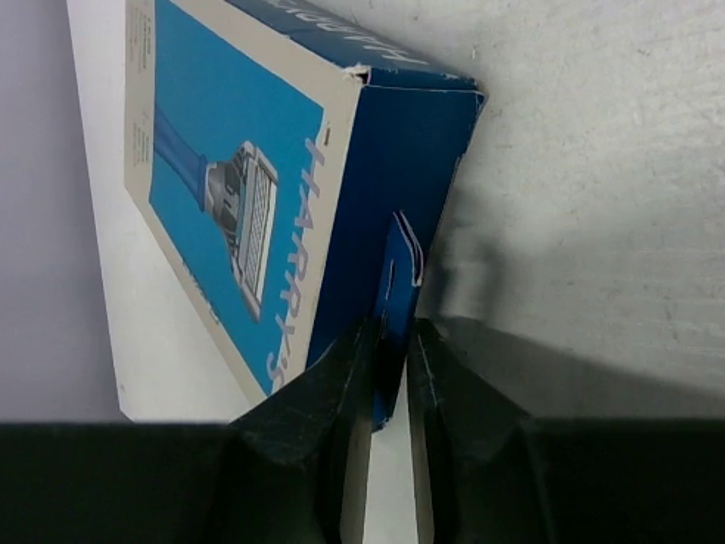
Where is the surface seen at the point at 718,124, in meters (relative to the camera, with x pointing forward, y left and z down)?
(0.090, -0.058, -0.024)

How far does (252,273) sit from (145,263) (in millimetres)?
275

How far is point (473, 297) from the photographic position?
0.476 feet

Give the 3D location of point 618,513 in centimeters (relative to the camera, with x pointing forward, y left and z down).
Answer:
(3.0, -1.3, 1.3)

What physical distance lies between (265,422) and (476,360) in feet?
0.26

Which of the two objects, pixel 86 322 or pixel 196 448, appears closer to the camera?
pixel 196 448

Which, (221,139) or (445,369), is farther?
(221,139)

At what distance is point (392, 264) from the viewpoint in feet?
0.46

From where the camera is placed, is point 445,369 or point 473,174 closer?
point 445,369

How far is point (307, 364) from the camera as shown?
0.15 m

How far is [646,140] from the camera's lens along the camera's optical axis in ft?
0.33

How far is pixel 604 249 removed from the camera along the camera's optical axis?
0.11 meters

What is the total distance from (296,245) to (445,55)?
0.197 feet

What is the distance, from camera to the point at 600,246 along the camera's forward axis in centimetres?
11.3

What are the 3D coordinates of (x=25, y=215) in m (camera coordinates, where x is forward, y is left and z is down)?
(0.574, 0.326, -0.055)

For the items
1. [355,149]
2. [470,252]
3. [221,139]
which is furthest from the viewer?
[221,139]

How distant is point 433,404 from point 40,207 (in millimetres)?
596

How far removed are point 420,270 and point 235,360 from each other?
0.09m

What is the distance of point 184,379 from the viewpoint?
37.7 centimetres

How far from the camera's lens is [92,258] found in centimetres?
60.6

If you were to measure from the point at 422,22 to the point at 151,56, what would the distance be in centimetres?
13.5

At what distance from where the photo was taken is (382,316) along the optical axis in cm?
14.6

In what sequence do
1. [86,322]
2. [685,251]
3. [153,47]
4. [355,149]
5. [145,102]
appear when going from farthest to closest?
[86,322], [145,102], [153,47], [355,149], [685,251]
